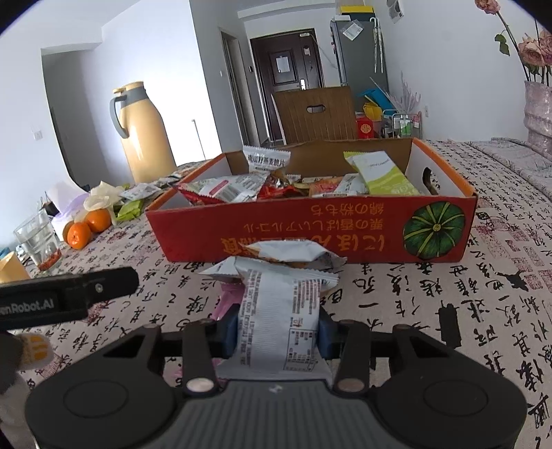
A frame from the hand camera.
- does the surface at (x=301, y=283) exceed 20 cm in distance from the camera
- no
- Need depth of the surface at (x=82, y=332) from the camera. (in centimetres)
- 21.0 cm
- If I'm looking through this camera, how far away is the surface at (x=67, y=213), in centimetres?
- 43.1 cm
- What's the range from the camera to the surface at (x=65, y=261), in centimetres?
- 36.7 cm
